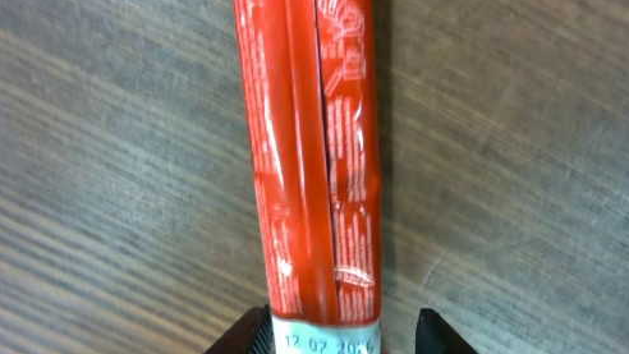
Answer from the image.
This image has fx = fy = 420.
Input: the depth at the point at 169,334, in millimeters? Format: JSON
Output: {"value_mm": 129}
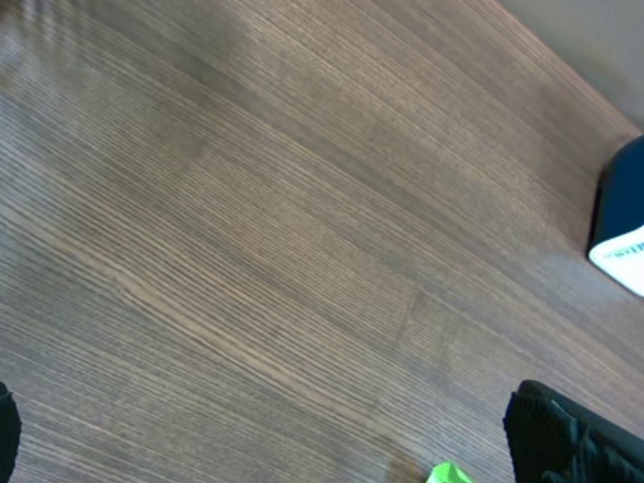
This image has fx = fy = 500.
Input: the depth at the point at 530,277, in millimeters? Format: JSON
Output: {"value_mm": 384}
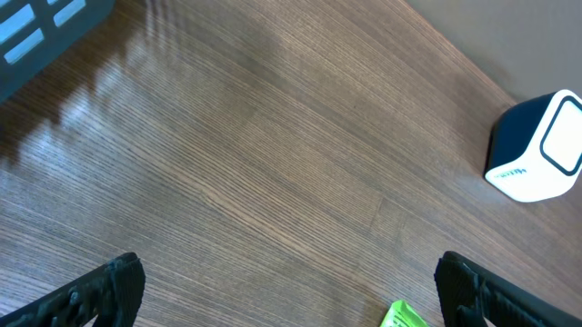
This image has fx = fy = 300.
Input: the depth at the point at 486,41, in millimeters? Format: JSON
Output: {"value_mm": 420}
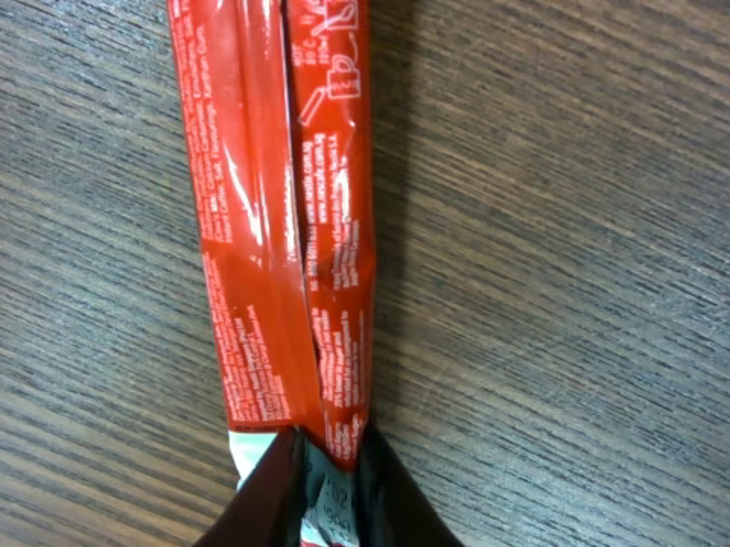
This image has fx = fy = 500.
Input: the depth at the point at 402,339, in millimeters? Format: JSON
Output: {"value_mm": 89}
